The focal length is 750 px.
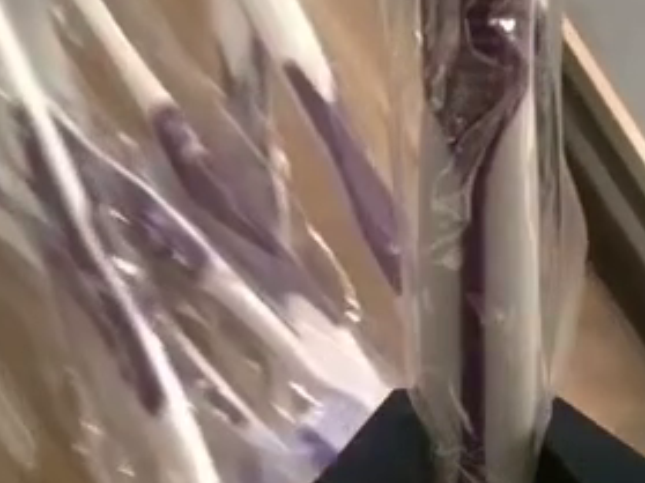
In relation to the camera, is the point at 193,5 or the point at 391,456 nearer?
the point at 391,456

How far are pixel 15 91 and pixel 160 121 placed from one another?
0.088ft

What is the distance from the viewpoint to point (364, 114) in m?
0.17

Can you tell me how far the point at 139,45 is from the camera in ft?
0.54

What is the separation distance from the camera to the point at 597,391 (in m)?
0.18

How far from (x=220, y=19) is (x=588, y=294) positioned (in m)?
0.12

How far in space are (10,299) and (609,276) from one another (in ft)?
0.48

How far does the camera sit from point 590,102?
19.9cm

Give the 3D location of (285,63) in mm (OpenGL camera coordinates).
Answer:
(-8, 39, -170)

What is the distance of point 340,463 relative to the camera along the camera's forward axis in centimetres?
7.8

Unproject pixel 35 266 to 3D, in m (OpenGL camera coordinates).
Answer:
(-0.057, -0.005, -0.158)

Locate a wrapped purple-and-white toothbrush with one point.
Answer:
[479,146]

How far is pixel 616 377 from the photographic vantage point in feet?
0.62

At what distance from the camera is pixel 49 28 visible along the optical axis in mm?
157

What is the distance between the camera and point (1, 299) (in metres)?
0.16
